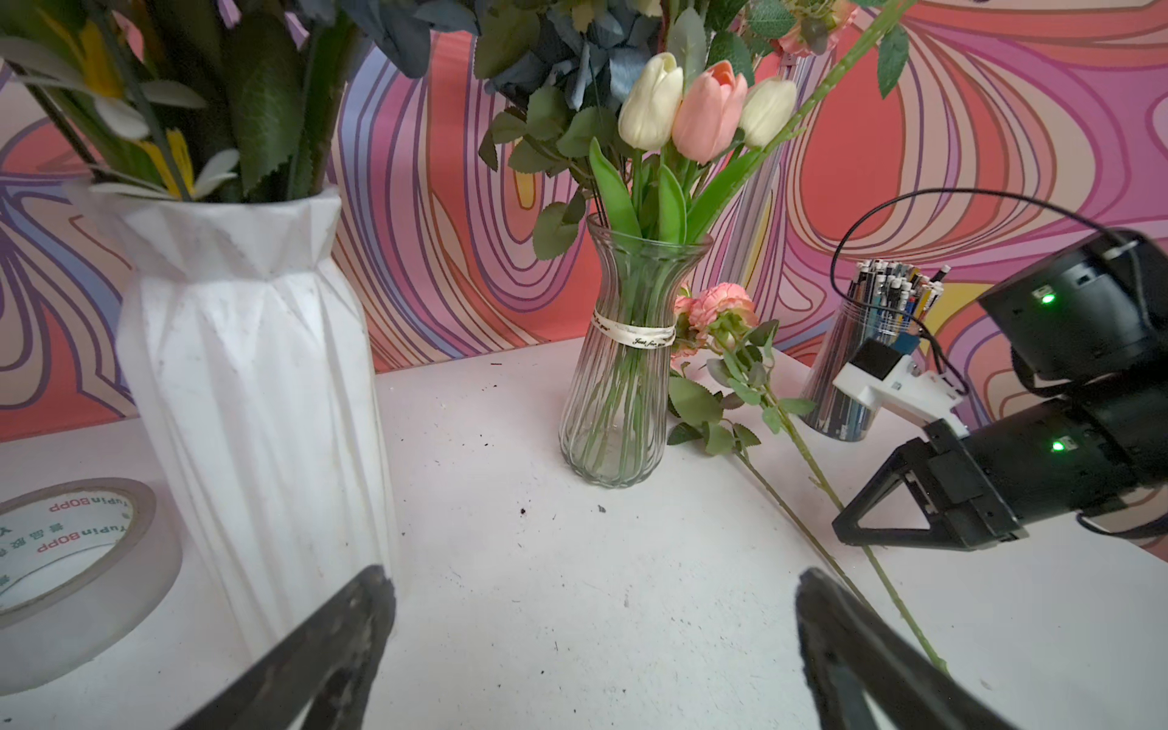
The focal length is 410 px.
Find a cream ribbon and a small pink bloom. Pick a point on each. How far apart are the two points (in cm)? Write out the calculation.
Cream ribbon: pixel (646, 338), depth ≈ 31.8 cm
Small pink bloom: pixel (707, 117), depth ≈ 21.2 cm
Gap across the image ≈ 10.4 cm
Depth gap = 31.8 − 21.2 = 10.6 cm
Total distance = √(gap across the image² + depth gap²) = √(10.4² + 10.6²) = 14.8 cm
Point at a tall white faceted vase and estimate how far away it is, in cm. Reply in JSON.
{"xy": [245, 361], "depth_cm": 13.5}
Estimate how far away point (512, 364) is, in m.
0.540
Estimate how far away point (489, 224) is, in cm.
52.7
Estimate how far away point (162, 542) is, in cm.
24.9
